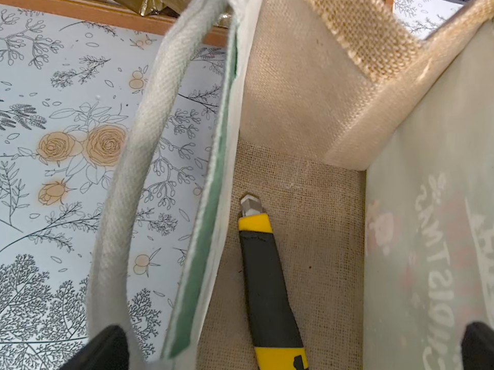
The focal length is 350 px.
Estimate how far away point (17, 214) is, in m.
0.276
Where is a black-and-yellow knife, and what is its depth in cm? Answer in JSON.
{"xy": [280, 351], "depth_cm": 27.1}
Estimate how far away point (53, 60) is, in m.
0.330
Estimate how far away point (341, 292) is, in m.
0.314
